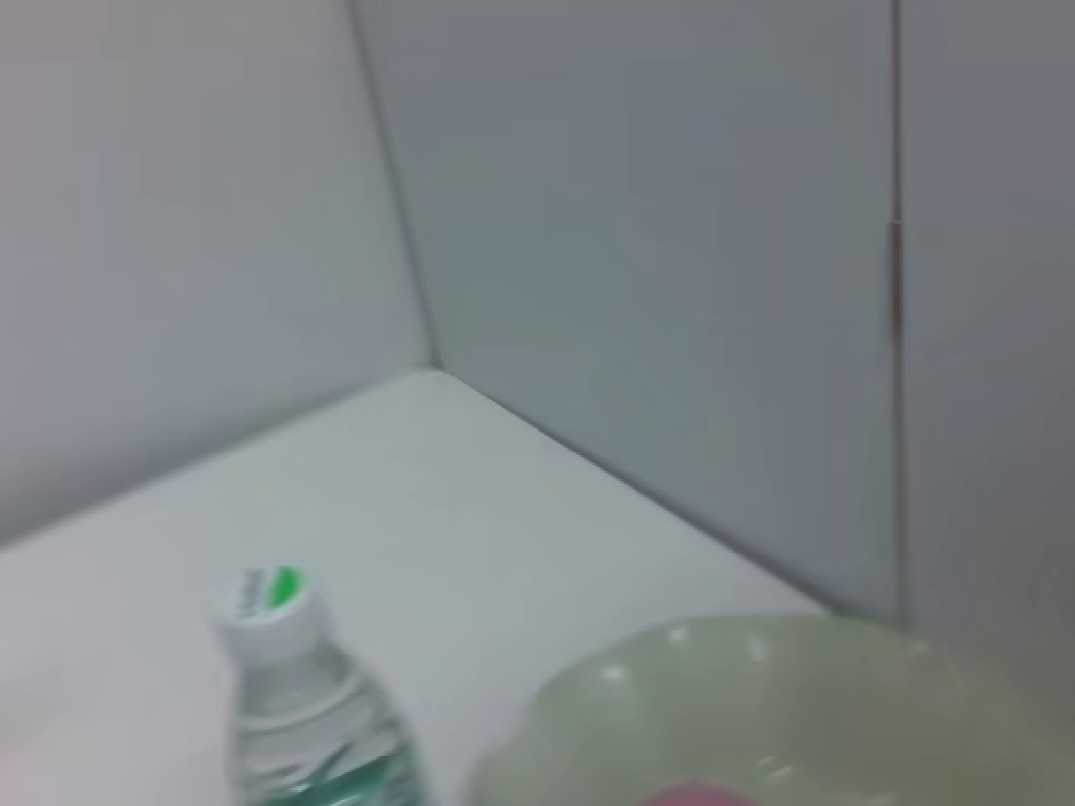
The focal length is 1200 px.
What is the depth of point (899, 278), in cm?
45.3
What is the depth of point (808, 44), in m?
0.44
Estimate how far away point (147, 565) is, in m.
0.71
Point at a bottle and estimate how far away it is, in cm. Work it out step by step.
Location: (325, 783)
Edge pixels: (231, 755), (394, 714)
Apparent span = √((394 - 231)² + (755 - 714)²) = 168 px
Actual span ≈ 5.2 cm
Distance from the camera = focal length · actual span / apparent span = 1200 · 5.2 / 168 = 37.1 cm
